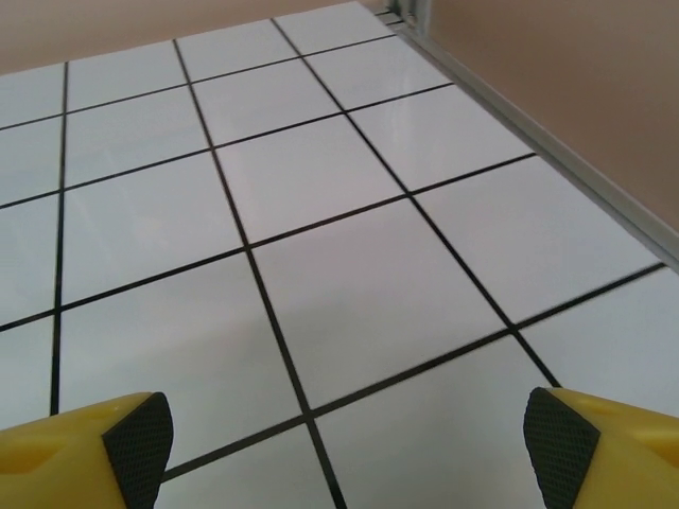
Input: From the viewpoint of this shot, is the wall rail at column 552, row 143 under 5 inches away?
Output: No
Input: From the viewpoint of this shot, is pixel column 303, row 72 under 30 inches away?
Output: Yes
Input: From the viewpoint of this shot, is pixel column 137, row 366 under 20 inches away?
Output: Yes
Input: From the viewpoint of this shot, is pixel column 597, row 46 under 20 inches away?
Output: Yes
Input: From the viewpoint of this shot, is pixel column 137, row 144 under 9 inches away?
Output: No
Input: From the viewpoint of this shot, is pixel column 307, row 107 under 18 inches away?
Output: Yes
